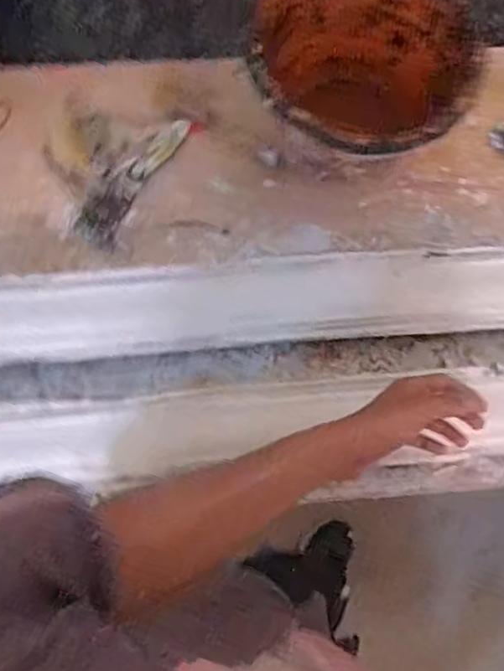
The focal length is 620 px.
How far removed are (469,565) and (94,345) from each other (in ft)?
4.342

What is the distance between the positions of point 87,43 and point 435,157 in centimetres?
87.9

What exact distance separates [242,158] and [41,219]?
10.40 inches

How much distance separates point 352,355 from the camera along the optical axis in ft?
2.423

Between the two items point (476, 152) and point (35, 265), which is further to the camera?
point (476, 152)

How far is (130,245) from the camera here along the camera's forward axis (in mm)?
795

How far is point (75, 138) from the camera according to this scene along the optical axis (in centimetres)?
81.2

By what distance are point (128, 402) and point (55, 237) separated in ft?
0.826

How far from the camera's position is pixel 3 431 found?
66.7cm

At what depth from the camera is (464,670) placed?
5.305 ft

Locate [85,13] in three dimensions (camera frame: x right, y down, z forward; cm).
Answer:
(-34.0, -65.9, 133.1)

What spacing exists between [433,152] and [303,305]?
12.63 inches

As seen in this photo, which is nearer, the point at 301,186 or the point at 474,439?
the point at 474,439

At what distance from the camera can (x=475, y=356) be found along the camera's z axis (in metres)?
0.746

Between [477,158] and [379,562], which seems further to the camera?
[379,562]

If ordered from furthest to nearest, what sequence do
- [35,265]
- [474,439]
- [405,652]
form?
[405,652] > [35,265] > [474,439]

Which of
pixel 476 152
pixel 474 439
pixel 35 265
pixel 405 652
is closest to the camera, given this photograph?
pixel 474 439

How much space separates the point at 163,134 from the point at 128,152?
5.1 centimetres

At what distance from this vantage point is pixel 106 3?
4.370 ft

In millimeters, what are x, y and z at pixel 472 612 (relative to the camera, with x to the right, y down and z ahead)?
(599, 754, 1636)

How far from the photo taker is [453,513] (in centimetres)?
166.3

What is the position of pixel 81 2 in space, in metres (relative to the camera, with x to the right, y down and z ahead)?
(-0.342, -0.670, 1.311)

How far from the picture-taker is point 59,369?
73.0 centimetres
